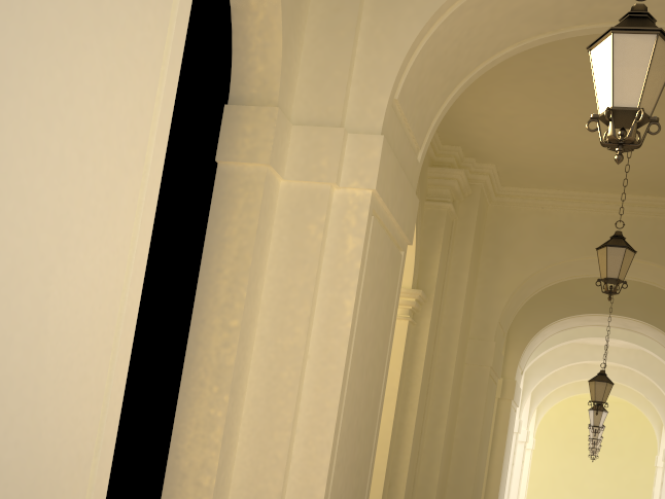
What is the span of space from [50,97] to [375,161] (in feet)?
13.3

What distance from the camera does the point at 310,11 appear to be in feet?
24.5

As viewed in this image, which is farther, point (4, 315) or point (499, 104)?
point (499, 104)

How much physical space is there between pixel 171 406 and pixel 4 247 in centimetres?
368

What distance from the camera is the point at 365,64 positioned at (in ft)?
24.0

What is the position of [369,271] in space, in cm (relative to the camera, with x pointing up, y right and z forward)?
(-17, 29, 711)

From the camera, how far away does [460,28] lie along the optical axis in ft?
25.3

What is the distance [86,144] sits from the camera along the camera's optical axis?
337 centimetres

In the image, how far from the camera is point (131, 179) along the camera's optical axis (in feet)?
12.0

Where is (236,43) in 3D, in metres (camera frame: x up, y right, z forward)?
(1.49, -0.70, 7.09)

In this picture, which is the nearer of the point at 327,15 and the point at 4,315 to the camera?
the point at 4,315

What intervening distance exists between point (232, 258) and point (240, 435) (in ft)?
4.30

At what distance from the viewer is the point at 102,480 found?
3.54 m

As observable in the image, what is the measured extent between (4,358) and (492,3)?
574 cm

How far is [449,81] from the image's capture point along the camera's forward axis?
821cm

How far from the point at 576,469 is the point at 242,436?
35349 mm

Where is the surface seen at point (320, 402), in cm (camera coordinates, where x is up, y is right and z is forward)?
(-114, -9, 665)

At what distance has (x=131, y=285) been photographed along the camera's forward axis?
12.1 feet

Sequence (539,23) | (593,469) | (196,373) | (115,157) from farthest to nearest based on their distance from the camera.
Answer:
(593,469), (539,23), (196,373), (115,157)

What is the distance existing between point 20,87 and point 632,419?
39.5 m

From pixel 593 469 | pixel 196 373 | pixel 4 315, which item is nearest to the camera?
pixel 4 315

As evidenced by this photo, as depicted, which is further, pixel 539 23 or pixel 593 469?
pixel 593 469

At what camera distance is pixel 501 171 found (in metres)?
14.8
